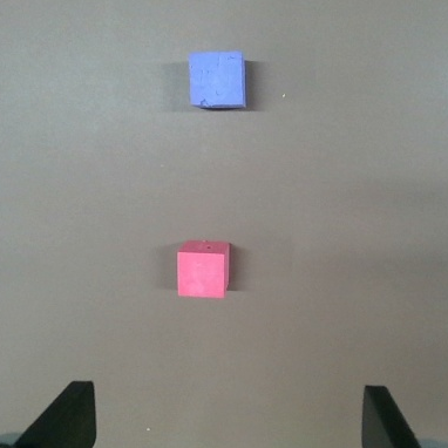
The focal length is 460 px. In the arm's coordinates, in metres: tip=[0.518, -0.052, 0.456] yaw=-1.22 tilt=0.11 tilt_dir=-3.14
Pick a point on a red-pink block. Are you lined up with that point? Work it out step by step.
Red-pink block: pixel (201, 258)
Where the gripper would land: (263, 221)
Error right in the image ≈ -0.078 m
Error up in the image ≈ -0.039 m
Image right, in the arm's axes = (cos(yaw), sin(yaw)) = (cos(-1.22), sin(-1.22)) = (0.344, -0.939)
Image up, in the arm's axes = (-sin(yaw), cos(yaw)) = (0.939, 0.344)
Move = error right × image right + error up × image up = -0.078 × (0.344, -0.939) + (-0.039) × (0.939, 0.344) = (-0.063, 0.060) m
Goal = tip + move = (0.518, -0.052) + (-0.063, 0.060) = (0.455, 0.008) m
Length of the move = √((-0.063)² + 0.060²) = 0.087 m
Lined up (within 0.02 m)? 0.087 ≥ 0.02, so no
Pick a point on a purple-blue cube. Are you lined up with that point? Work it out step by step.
Purple-blue cube: pixel (216, 70)
Where the gripper would land: (263, 221)
Error right in the image ≈ -0.050 m
Error up in the image ≈ 0.184 m
Image right, in the arm's axes = (cos(yaw), sin(yaw)) = (cos(-1.22), sin(-1.22)) = (0.344, -0.939)
Image up, in the arm's axes = (-sin(yaw), cos(yaw)) = (0.939, 0.344)
Move = error right × image right + error up × image up = -0.050 × (0.344, -0.939) + 0.184 × (0.939, 0.344) = (0.156, 0.110) m
Goal = tip + move = (0.518, -0.052) + (0.156, 0.110) = (0.674, 0.058) m
Length of the move = √(0.156² + 0.110²) = 0.191 m
Lined up (within 0.02 m)? 0.191 ≥ 0.02, so no
